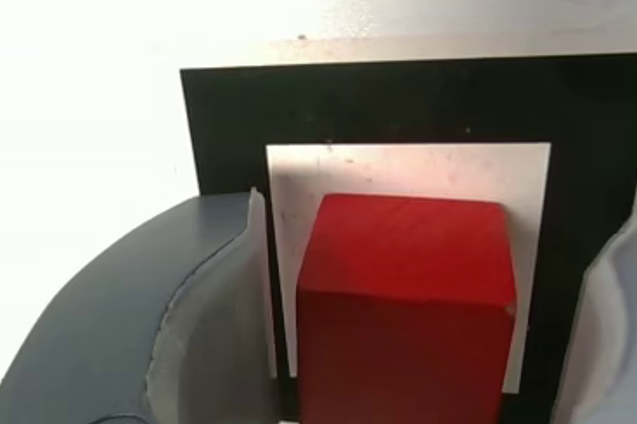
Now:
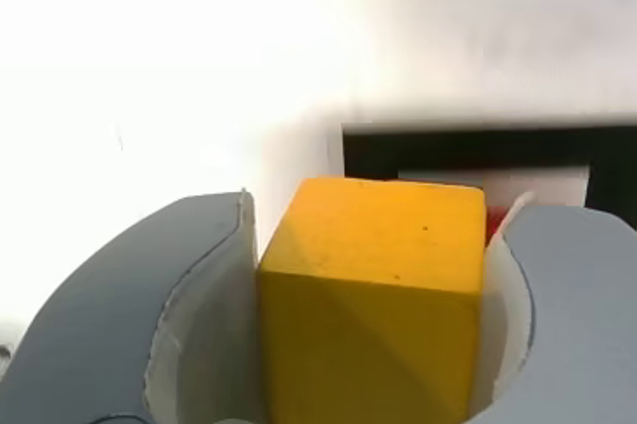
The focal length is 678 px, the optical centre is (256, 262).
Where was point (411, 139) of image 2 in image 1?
[279, 84]
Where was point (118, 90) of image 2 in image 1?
out of view
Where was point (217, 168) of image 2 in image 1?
[19, 127]
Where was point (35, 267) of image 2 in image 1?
out of view
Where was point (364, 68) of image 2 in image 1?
out of view
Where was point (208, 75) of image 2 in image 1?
out of view
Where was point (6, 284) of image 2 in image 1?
out of view
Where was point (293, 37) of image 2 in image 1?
out of view
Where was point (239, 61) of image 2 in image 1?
out of view
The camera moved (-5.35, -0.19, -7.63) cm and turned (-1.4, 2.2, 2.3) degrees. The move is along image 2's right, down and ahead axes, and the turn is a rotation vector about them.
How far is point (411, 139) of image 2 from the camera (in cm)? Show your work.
Match in image 1: (279, 84)
Lens distortion: small
With the camera's turn undone = (279, 84) rotated by (1.4, -2.2, -2.3) degrees = (245, 66)
Parallax in x = 245 - 411 = -166 px
Pixels from centre = 245 - 256 = -11 px
Depth = (focal length * move right - pixels from centre * move ahead) / parallax = (678 * (-5.35) - (-11) * (-7.63)) / (-166) = (-3627.3 - 83.93) / (-166) = -3711.23 / (-166) = 22.4 cm
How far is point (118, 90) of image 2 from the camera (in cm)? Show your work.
Match in image 1: out of view, so can't triangulate
Depth: about 23.2 cm
